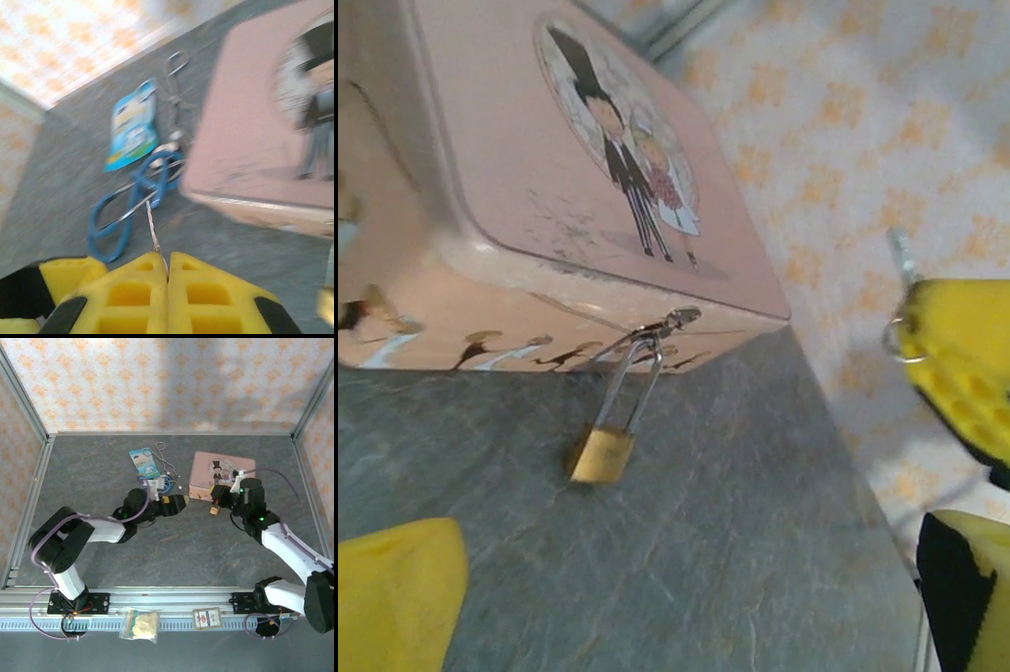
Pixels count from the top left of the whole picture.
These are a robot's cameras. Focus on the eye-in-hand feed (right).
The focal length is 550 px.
Operator: Estimate the depth separation of the surface at <857, 311> relative to the surface at <872, 581>. Report lengths in cm.
Robot: 15.1 cm
Operator: Estimate the depth separation of the surface at <812, 128> relative to the surface at <642, 209>. Report lengths in cm.
Robot: 39.2 cm
Operator: Estimate the depth separation of the surface at <817, 295> relative to the surface at <564, 490>. Report lengths in cm.
Robot: 40.5 cm
